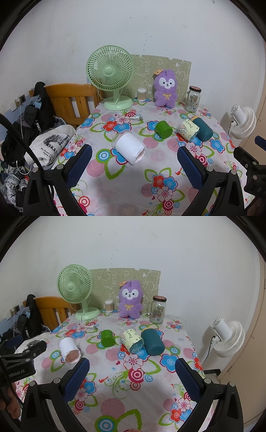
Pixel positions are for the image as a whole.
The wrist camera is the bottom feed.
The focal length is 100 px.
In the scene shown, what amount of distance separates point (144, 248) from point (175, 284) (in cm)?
28.4

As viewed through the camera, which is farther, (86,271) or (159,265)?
(159,265)

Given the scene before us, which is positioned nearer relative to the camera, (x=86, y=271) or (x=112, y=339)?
(x=112, y=339)

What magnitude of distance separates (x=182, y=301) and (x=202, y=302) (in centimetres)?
15.6

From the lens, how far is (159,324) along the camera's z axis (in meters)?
0.535

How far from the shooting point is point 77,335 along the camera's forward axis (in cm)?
42.0

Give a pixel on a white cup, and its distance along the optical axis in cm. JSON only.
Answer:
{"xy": [70, 350], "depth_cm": 26.1}

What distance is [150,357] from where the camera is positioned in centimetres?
33.7

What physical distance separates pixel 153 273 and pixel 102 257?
1.079 ft

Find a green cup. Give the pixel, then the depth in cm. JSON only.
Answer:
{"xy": [107, 338], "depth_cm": 35.1}

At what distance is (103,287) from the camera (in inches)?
23.82

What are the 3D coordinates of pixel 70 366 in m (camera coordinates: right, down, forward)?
(-0.203, 0.121, 0.277)

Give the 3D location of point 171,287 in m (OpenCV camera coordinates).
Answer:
(0.239, -0.258, 0.557)

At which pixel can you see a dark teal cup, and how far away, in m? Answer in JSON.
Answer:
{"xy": [152, 342], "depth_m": 0.331}

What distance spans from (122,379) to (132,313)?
1.239ft

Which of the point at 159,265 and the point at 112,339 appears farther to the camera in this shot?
the point at 159,265

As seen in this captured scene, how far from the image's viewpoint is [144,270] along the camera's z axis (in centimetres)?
52.6

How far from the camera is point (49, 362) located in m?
0.270

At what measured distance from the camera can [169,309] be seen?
2.070 feet

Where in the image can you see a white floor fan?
[228,337]

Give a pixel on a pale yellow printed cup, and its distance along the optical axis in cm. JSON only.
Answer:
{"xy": [132, 340], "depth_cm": 32.3}

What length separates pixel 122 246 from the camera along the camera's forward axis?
1.495 ft
